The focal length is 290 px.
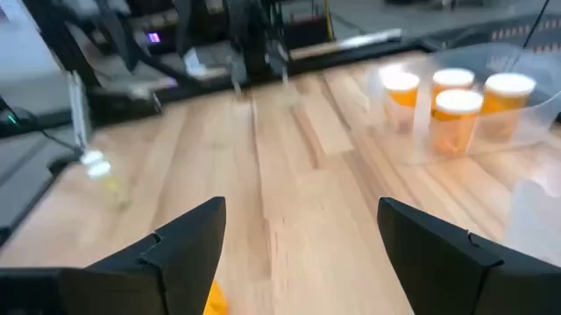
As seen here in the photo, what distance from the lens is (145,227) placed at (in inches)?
13.43

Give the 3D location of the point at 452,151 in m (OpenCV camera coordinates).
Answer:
(0.207, -0.008, 0.339)

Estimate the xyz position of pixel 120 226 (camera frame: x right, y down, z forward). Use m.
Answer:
(-0.196, 0.083, 0.350)

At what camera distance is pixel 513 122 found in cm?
31.4

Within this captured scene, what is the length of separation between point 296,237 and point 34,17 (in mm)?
593

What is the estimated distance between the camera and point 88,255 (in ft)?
1.05

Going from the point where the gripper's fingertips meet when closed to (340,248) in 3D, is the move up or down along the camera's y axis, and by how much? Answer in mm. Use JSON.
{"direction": "down", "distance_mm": 68}

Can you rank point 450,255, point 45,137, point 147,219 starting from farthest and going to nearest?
point 45,137 → point 147,219 → point 450,255

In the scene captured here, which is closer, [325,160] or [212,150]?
[325,160]

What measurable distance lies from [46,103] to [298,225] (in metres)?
0.74

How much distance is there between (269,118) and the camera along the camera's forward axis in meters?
0.50

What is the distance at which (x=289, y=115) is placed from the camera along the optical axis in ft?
1.65

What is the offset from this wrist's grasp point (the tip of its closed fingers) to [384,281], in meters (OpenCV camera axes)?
(0.078, 0.085, 0.130)

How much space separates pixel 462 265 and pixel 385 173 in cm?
29.0

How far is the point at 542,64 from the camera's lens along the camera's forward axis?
13.25 inches

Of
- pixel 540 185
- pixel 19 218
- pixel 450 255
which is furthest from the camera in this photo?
pixel 19 218

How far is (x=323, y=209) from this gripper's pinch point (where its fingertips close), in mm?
213

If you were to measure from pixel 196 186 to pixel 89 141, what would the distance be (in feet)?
1.07

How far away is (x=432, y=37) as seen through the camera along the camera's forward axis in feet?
2.12

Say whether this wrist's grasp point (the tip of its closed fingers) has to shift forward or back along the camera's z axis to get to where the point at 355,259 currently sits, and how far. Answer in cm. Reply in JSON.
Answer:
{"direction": "forward", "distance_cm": 15.1}

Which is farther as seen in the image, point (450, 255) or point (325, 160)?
point (325, 160)

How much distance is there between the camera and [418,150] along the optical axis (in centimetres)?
34.8

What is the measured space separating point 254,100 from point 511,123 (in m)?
0.41

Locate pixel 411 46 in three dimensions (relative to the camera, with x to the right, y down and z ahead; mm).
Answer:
(298, -254, 641)

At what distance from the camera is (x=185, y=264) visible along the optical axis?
0.07 meters

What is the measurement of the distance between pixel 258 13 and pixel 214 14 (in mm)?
219

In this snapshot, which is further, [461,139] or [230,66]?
[230,66]
